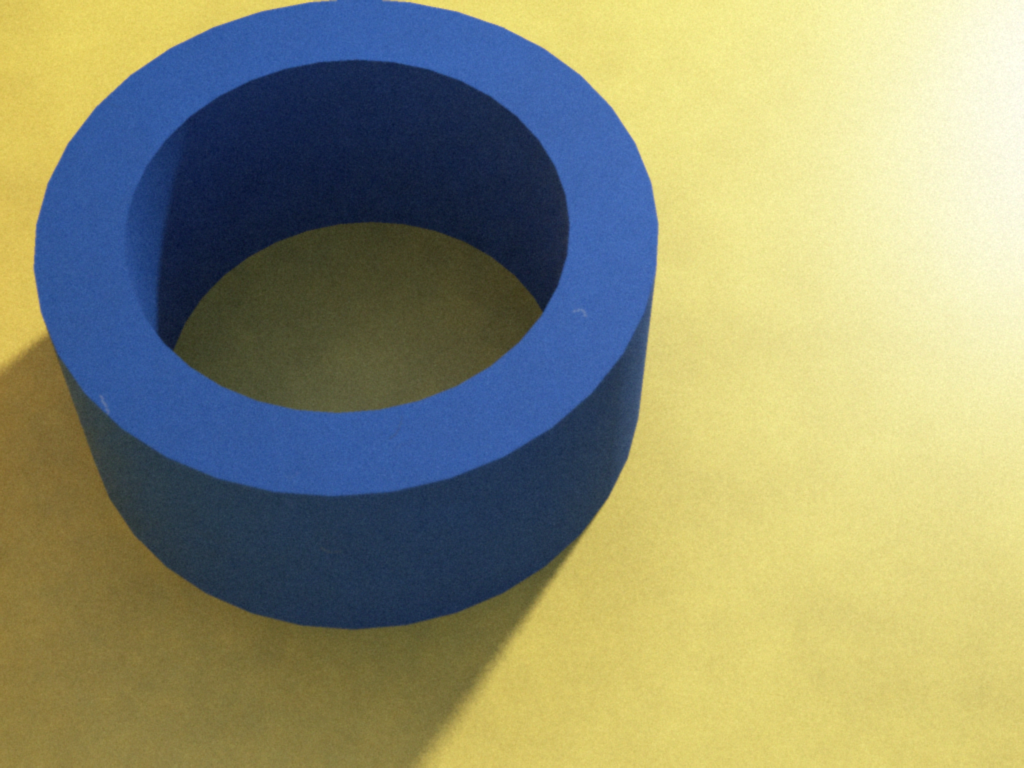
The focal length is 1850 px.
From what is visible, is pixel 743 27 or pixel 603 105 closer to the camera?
pixel 603 105

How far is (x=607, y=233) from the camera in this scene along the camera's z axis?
0.32 metres

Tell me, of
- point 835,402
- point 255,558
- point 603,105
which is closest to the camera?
point 255,558

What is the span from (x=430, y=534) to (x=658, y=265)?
0.310 ft

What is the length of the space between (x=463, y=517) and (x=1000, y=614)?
0.10m

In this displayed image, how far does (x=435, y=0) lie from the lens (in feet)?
1.35

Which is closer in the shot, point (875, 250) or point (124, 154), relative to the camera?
point (124, 154)

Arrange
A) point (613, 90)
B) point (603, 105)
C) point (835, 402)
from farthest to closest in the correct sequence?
point (613, 90), point (835, 402), point (603, 105)

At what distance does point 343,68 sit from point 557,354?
0.07 m

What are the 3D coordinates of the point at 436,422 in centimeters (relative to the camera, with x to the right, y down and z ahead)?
(-1.2, 0.6, 29.6)

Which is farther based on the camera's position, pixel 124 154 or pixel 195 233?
pixel 195 233

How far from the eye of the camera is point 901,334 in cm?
36.4

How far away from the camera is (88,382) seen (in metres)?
0.30

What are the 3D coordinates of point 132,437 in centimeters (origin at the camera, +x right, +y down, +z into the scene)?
(-6.0, 0.9, 29.5)

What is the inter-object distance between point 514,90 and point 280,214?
6.1 cm

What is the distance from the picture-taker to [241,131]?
0.34m

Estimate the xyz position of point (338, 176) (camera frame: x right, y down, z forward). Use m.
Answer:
(-0.034, -0.041, 0.365)

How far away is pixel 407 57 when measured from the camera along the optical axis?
338mm

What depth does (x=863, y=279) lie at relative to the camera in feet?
1.22

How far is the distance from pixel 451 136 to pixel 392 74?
1.7 centimetres

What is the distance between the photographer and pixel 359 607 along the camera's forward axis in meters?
0.32

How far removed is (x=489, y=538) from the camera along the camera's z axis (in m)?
0.31

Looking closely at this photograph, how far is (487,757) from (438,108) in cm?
11.9
